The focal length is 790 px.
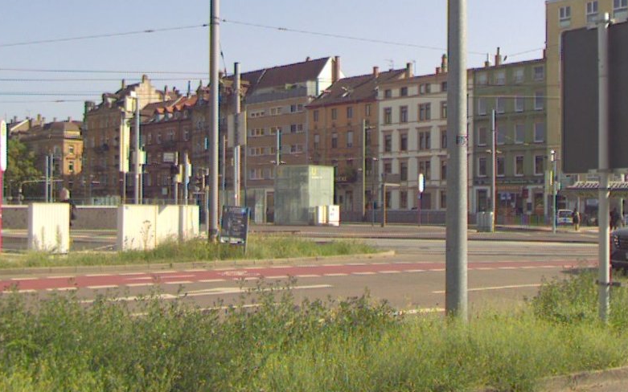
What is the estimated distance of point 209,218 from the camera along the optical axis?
72.2 feet

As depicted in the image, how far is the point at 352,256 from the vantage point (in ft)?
62.3

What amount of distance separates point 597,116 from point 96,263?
10.9 m

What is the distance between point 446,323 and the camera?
6.41 metres

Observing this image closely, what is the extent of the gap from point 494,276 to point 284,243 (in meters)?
5.85

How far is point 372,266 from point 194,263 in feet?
12.3

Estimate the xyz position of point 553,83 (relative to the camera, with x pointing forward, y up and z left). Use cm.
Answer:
(917, 125, -274)

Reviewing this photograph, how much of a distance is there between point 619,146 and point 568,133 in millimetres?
685

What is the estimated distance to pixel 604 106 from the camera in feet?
28.5

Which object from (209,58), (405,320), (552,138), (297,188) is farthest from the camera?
(297,188)

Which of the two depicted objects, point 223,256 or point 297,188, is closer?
point 223,256

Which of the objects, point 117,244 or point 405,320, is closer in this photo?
point 405,320

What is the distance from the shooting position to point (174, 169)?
1370 inches

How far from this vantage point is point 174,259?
55.7 ft

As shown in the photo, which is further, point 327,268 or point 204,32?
point 204,32

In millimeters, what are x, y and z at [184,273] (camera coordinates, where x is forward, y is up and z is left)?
(14504, -1370, 2403)

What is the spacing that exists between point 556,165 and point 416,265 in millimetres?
7780

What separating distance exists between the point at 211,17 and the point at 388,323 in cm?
1629

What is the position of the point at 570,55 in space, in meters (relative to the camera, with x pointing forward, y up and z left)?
(9.01, 1.53, -2.88)

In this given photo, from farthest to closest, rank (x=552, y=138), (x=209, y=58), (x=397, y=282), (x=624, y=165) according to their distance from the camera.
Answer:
(x=209, y=58) → (x=397, y=282) → (x=552, y=138) → (x=624, y=165)

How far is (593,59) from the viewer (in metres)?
8.54

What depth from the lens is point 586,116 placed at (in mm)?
8839

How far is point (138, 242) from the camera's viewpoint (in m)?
18.3
